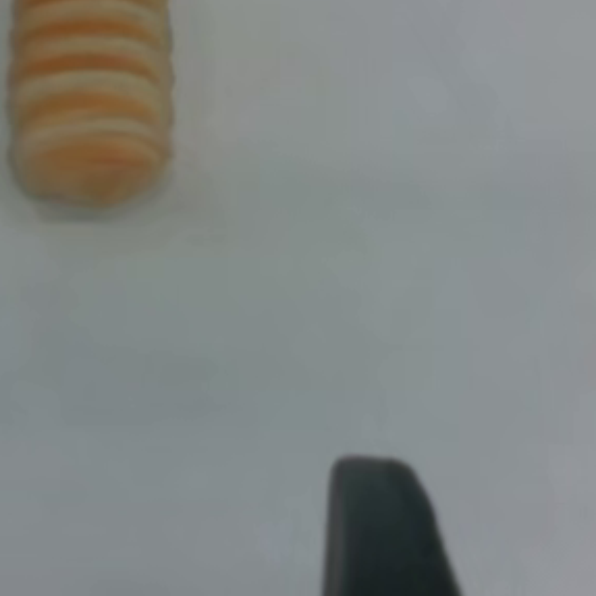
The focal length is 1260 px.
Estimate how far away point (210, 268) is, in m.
0.474
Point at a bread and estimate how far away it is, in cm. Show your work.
Pixel: (92, 38)
Opposite edges: (13, 47), (171, 47)
Span in the image = 171 - 13 = 158 px
Real span ≈ 6.1 cm
Distance from the camera = focal length × real span / span in the image = 1260 × 6.1 / 158 = 48.6 cm
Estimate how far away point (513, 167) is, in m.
0.506
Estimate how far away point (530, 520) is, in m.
0.433
